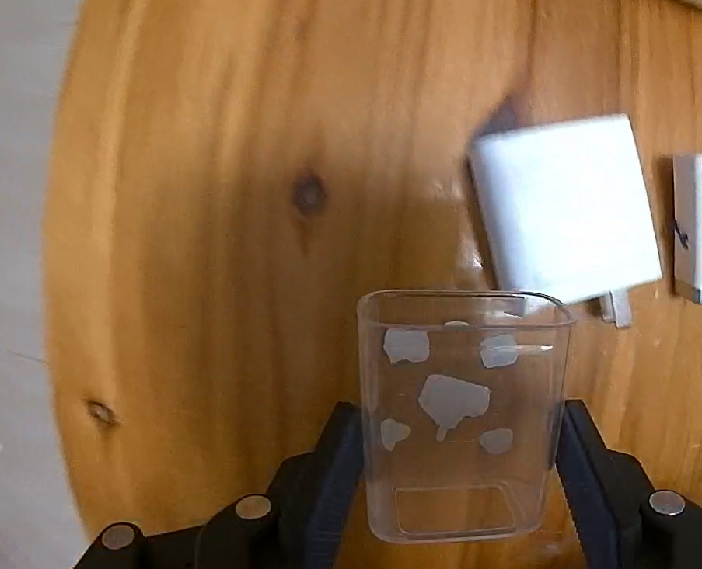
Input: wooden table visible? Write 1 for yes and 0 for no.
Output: 1
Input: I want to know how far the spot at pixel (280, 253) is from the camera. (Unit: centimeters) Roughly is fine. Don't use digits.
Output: eighteen centimetres
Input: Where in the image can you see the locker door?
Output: not in frame
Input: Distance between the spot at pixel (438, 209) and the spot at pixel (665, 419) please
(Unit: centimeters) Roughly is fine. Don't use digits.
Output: thirteen centimetres
